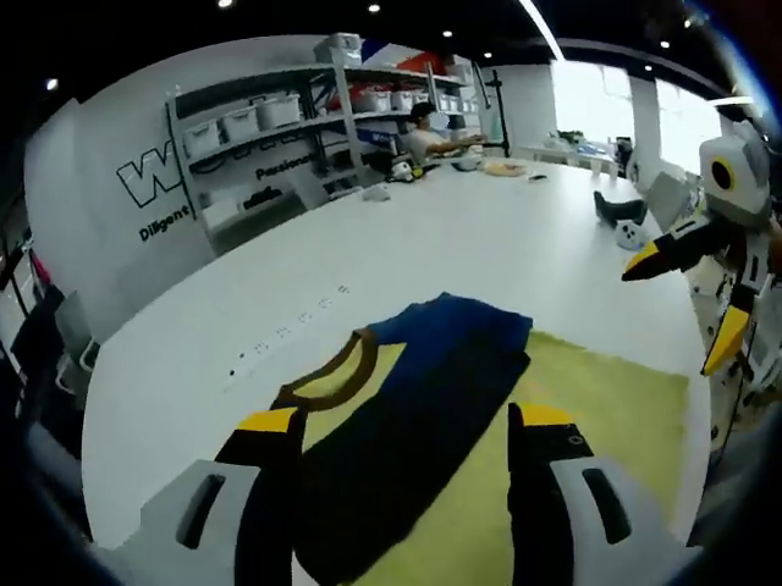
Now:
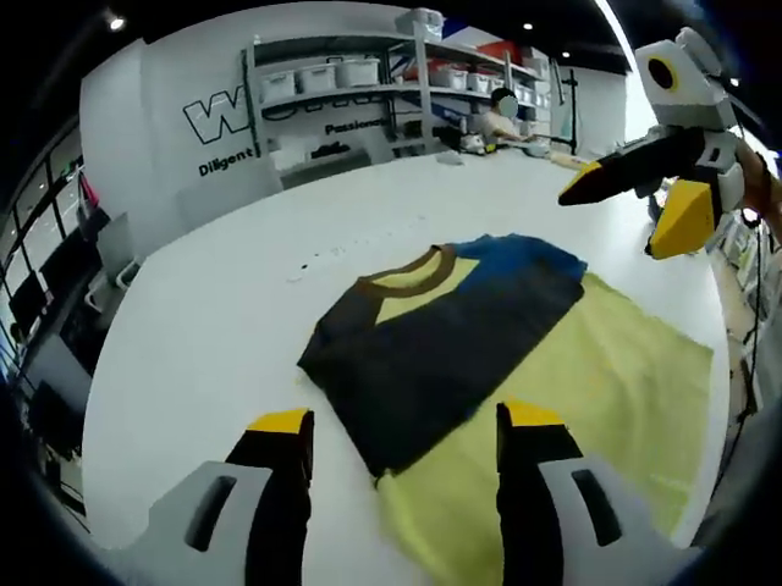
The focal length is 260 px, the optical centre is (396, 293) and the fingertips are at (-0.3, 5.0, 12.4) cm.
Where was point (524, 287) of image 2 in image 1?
[458, 372]
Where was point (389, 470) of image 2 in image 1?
[340, 583]
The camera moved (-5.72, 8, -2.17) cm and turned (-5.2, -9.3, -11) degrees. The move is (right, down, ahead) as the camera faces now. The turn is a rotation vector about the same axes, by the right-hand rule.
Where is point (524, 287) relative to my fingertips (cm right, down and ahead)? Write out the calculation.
In image 1: (458, 372)
Lens distortion: too large to triangulate
Estimated depth ≈ 26.6 cm
Right of the camera ≈ 14.4 cm
Down from the camera ≈ -0.7 cm
Offset = (right, down, depth) - fingertips = (14.4, -0.7, 26.6) - (-0.3, 5.0, 12.4) = (14.7, -5.7, 14.2) cm
Between the fingers? no
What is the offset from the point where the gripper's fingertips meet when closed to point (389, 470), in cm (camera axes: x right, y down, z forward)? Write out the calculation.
In image 1: (340, 583)
Lens distortion: too large to triangulate
Estimated depth ≈ 14.3 cm
Right of the camera ≈ -0.5 cm
Down from the camera ≈ 11.8 cm
Offset = (right, down, depth) - fingertips = (-0.5, 11.8, 14.3) - (-0.3, 5.0, 12.4) = (-0.2, 6.8, 1.9) cm
Between the fingers? no
